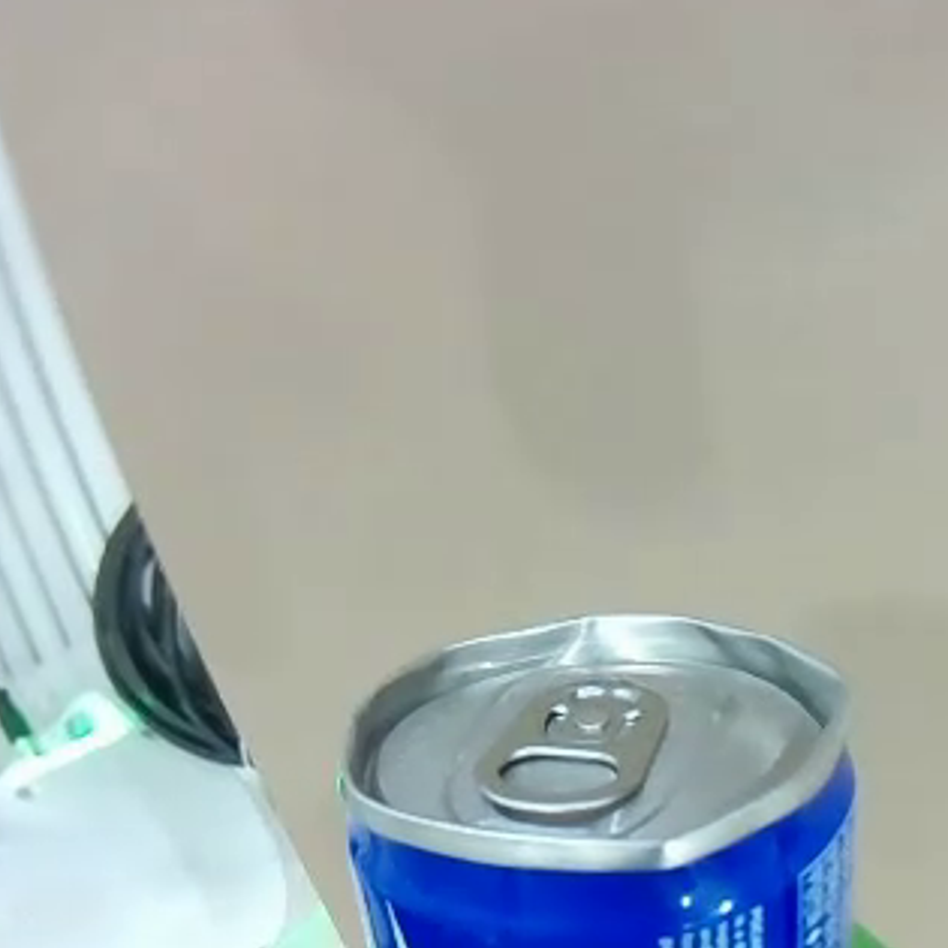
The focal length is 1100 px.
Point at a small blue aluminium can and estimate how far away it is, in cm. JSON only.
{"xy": [603, 808], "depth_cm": 9.1}
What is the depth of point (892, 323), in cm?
25.7
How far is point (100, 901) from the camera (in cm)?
43.2
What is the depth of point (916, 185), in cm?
24.8
